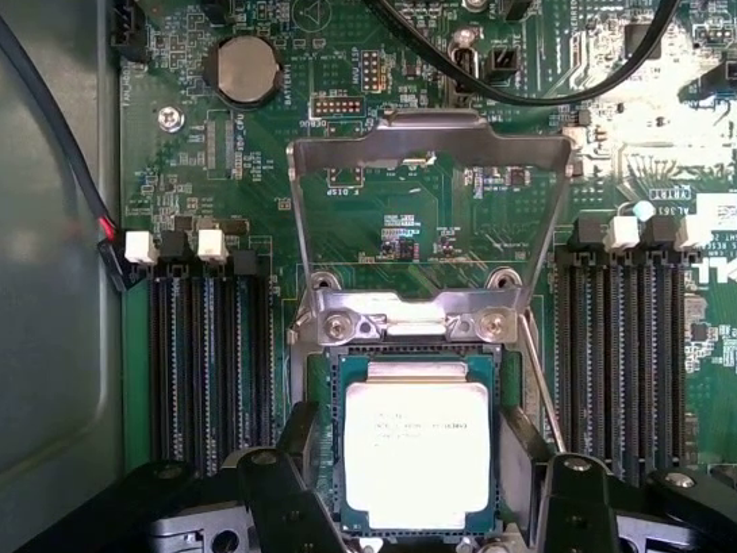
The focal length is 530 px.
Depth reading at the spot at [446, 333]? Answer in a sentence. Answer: Relative to the camera, the spot at [446, 333] sits at a depth of 15.8 cm.
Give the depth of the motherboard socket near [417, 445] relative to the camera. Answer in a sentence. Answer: Seen from the camera, the motherboard socket near [417, 445] lies at a depth of 15.7 cm.
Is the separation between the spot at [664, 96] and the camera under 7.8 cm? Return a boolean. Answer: False
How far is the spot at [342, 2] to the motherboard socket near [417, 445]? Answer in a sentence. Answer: A straight line from the spot at [342, 2] to the motherboard socket near [417, 445] would be 13.7 cm long.
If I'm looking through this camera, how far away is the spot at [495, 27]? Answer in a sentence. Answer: The camera is separated from the spot at [495, 27] by 16.2 cm.
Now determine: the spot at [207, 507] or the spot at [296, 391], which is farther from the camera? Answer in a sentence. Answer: In terms of distance to the camera, between the spot at [207, 507] and the spot at [296, 391] the larger belongs to the spot at [296, 391].
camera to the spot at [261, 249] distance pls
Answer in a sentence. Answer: Seen from the camera, the spot at [261, 249] lies at a depth of 16.5 cm.
